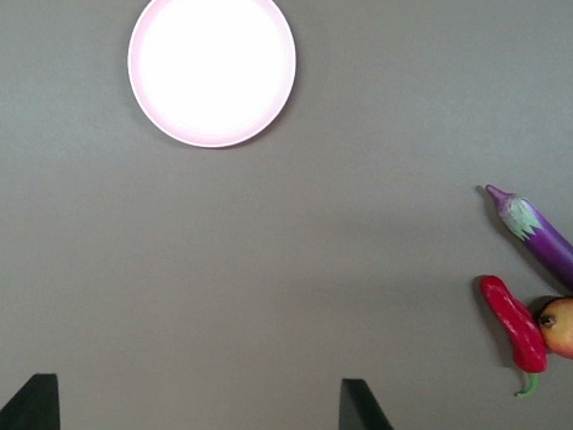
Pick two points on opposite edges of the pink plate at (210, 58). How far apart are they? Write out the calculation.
True size ≈ 19.8 cm
Opposite edges: (129, 60), (295, 60)
Size in the image = 295 - 129 = 166 px
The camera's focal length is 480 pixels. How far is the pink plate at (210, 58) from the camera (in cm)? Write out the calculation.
Distance from the camera = focal length * true size / size in the image = 480 * 19.8 / 166 = 57.3 cm
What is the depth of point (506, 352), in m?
0.63
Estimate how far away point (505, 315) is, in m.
0.59
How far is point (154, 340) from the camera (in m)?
0.64
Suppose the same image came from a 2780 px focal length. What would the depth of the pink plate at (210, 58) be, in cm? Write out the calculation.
Distance from the camera = focal length * true size / size in the image = 2780 * 19.8 / 166 = 331.6 cm
